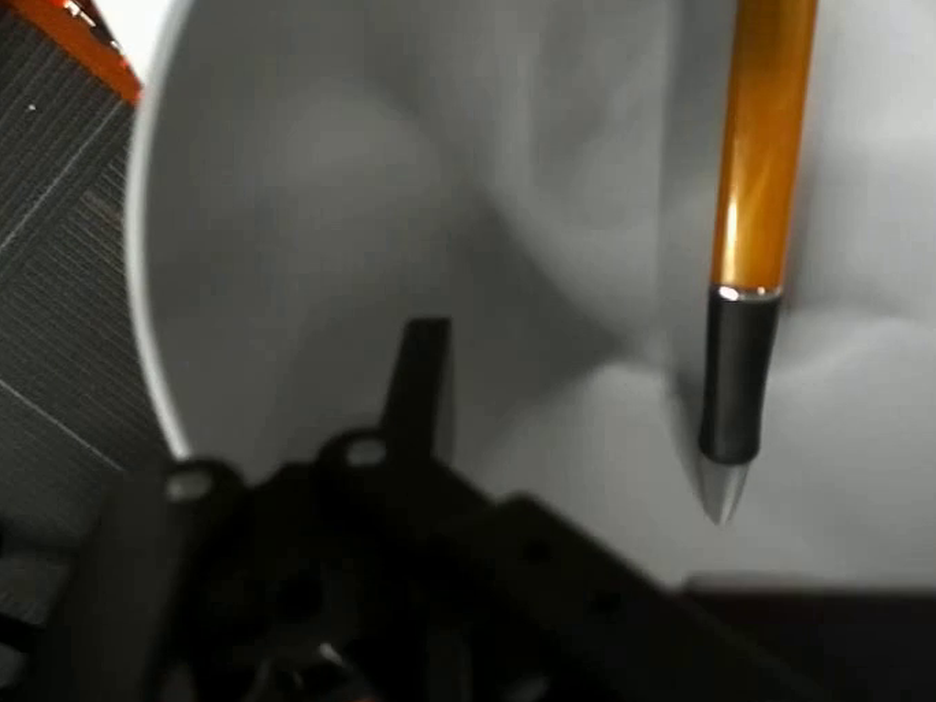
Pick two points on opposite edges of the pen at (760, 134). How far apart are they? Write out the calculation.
Physical size: about 1.2 cm
Endpoints: (723, 130), (801, 139)
Size in pixels = sqrt((801 - 723)^2 + (139 - 130)^2) = 79 px
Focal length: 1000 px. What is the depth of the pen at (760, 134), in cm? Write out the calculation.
Distance = focal length * physical size / size in pixels = 1000 * 1.2 / 79 = 15.2 cm
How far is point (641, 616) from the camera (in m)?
0.082
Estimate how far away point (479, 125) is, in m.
0.169
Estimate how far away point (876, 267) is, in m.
0.190
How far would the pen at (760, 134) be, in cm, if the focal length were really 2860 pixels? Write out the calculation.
Distance = focal length * physical size / size in pixels = 2860 * 1.2 / 79 = 43.4 cm
